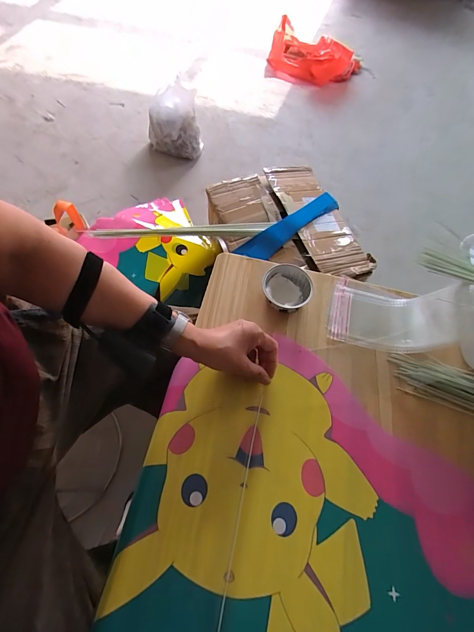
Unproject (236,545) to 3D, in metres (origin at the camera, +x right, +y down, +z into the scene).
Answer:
(0.000, 0.285, 0.405)

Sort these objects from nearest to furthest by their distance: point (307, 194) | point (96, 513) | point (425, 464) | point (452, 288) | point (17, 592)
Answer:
point (17, 592), point (425, 464), point (452, 288), point (96, 513), point (307, 194)

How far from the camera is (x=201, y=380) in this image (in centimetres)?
49.2

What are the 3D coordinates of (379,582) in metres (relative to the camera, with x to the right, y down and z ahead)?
(0.173, 0.323, 0.396)

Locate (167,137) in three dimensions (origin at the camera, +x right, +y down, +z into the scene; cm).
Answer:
(-31.2, -79.5, 145.4)

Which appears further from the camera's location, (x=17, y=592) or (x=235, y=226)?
(x=235, y=226)

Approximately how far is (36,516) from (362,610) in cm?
41.5

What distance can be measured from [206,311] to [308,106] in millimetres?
1729

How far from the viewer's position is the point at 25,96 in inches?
69.94

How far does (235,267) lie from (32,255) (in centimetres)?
32.9

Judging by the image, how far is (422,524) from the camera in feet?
1.37

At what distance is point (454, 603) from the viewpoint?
38.1cm

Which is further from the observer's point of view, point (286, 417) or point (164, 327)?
point (286, 417)

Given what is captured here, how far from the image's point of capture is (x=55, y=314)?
43.8cm

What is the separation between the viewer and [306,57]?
6.196 feet

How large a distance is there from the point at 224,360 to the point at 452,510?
35.4cm

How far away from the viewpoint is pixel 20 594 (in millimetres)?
371

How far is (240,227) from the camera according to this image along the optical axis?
2.796 feet

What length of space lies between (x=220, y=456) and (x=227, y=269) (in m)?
0.31

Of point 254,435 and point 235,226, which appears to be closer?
point 254,435

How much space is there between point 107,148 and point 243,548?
1.70 metres

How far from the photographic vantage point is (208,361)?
1.419 feet

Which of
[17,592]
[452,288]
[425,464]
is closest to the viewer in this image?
[17,592]
